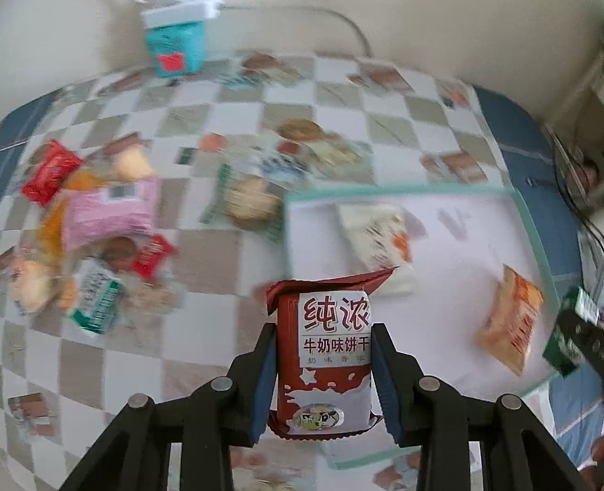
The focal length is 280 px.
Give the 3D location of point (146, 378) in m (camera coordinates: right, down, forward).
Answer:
(-0.138, 0.113, 0.199)

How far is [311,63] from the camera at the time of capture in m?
0.369

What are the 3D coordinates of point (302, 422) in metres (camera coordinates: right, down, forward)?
(-0.001, 0.070, 0.097)

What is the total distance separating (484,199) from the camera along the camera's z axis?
0.931 ft

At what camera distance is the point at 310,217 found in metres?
0.262

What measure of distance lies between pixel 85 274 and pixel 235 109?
0.838 ft

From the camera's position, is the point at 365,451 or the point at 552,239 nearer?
the point at 365,451

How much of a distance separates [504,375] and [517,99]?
1.814 ft

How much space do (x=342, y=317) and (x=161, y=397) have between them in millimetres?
192

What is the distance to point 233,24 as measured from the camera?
13.27 inches

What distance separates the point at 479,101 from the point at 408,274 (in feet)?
1.285

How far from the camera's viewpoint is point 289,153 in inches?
11.66

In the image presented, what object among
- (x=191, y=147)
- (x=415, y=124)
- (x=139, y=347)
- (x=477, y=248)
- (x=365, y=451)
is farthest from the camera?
(x=415, y=124)

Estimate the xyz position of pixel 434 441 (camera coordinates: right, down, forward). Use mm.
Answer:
(30, 45, 48)

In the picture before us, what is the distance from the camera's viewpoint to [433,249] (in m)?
0.262

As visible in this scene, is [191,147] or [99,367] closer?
[99,367]

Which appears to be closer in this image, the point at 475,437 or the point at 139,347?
the point at 475,437

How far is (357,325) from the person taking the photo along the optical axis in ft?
0.348

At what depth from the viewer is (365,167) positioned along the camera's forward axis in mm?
296

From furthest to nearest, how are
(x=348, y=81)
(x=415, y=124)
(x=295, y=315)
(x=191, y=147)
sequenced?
(x=348, y=81) > (x=415, y=124) > (x=191, y=147) > (x=295, y=315)

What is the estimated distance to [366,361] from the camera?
10.4 centimetres

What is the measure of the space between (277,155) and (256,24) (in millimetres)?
261

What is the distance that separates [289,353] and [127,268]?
21.3cm
